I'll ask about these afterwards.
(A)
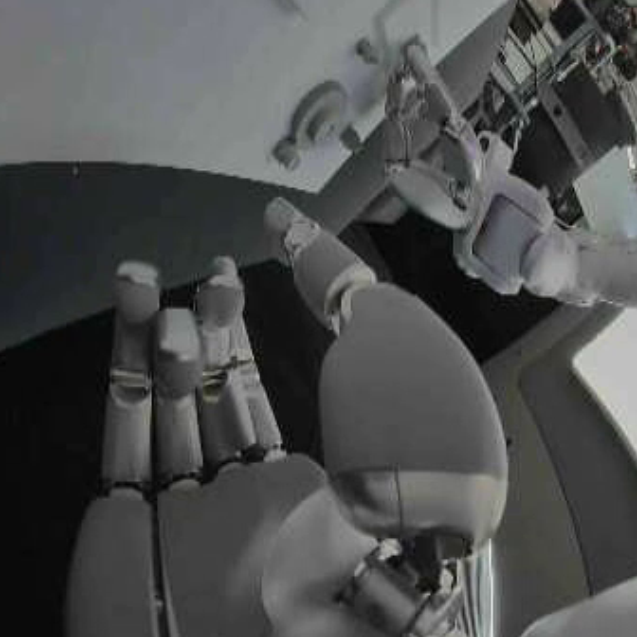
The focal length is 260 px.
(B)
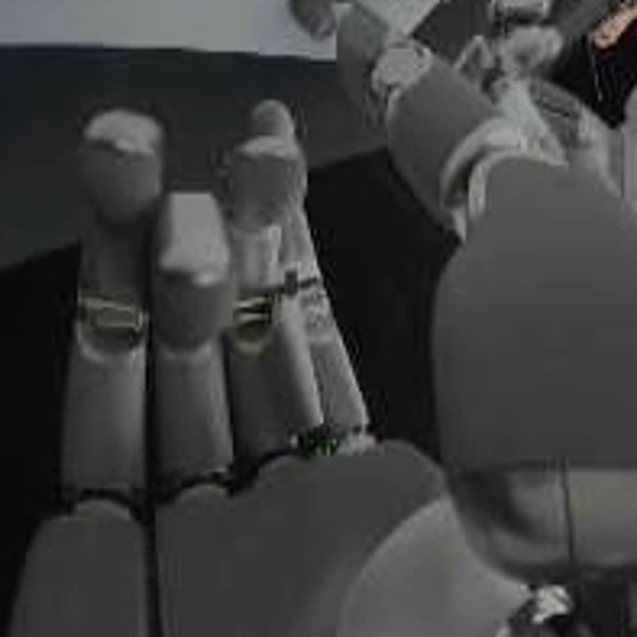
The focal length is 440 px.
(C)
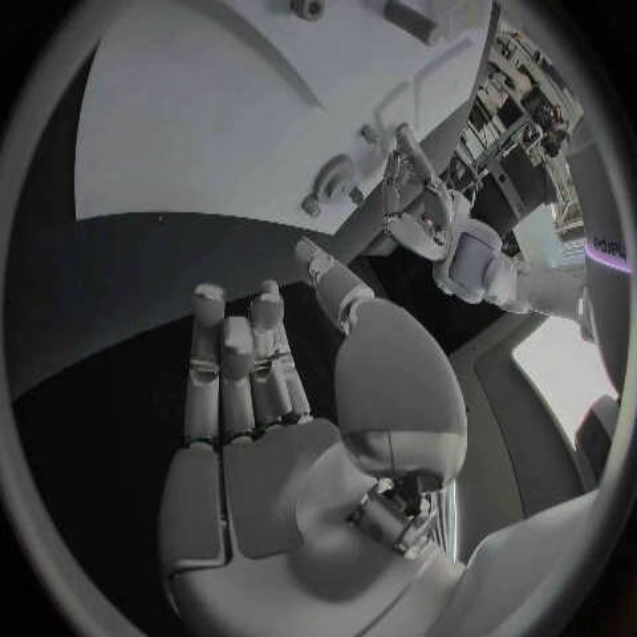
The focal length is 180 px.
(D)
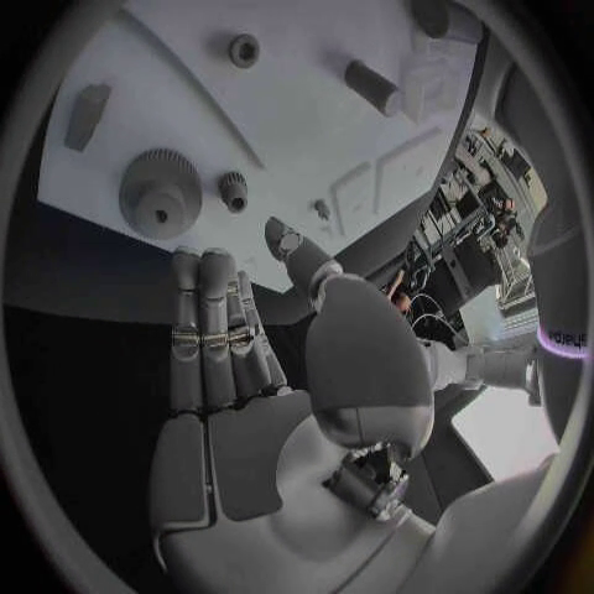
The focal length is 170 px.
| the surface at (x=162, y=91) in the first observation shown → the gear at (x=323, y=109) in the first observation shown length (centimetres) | 13.3 |
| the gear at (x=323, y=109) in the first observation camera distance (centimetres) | 18.6 |
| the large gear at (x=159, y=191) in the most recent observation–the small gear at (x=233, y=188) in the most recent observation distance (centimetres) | 5.0 |
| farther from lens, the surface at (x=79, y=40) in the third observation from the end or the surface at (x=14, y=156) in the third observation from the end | surface at (x=14, y=156) in the third observation from the end |
